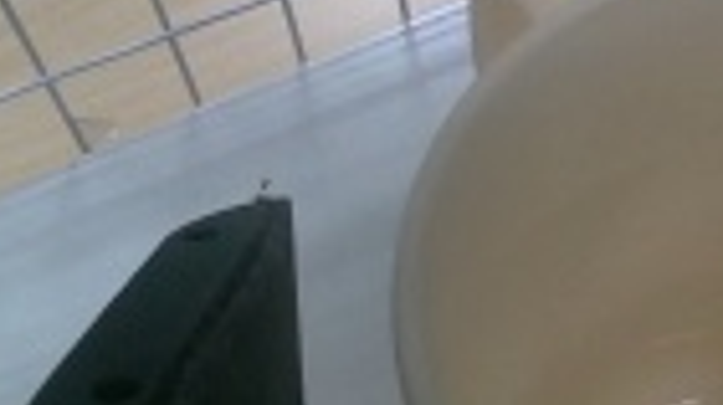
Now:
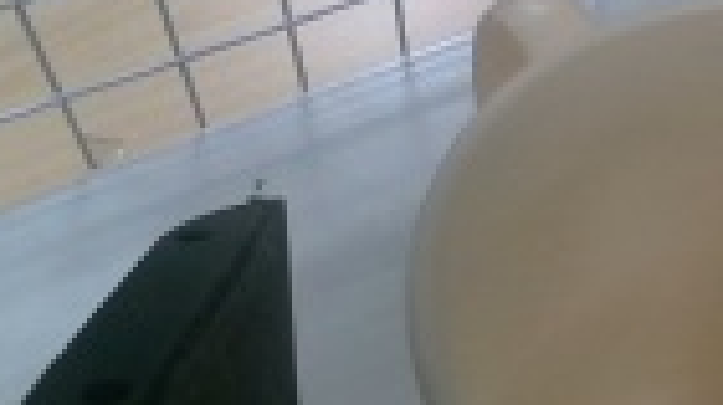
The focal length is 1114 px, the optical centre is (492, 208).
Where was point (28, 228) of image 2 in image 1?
[17, 216]
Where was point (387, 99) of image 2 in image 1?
[390, 68]
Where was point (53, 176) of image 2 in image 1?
[45, 161]
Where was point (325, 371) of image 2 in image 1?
[328, 358]
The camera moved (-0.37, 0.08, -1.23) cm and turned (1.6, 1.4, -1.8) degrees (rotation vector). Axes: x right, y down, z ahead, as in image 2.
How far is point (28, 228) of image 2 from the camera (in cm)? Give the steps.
Same point in image 1: (17, 216)
Lens distortion: small
With the camera's turn undone = (17, 216) rotated by (-1.6, -1.4, 1.8) degrees = (-16, 232)
Parallax in x = -16 − 28 = -44 px
Pixels from centre = -16 − 492 = -508 px
Depth = (focal length × move right − pixels from centre × move ahead) / parallax = (1114 × (-0.37) − (-508) × (-1.23)) / (-44) = (-412.18 − 624.84) / (-44) = -1037.02 / (-44) = 23.6 cm
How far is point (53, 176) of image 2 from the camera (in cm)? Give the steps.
Same point in image 1: (45, 161)
Lens distortion: small
With the camera's turn undone = (45, 161) rotated by (-1.6, -1.4, 1.8) degrees = (15, 177)
Parallax in x = 15 − 53 = -38 px
Pixels from centre = 15 − 492 = -477 px
Depth = (focal length × move right − pixels from centre × move ahead) / parallax = (1114 × (-0.37) − (-477) × (-1.23)) / (-38) = (-412.18 − 586.71) / (-38) = -998.89 / (-38) = 26.3 cm
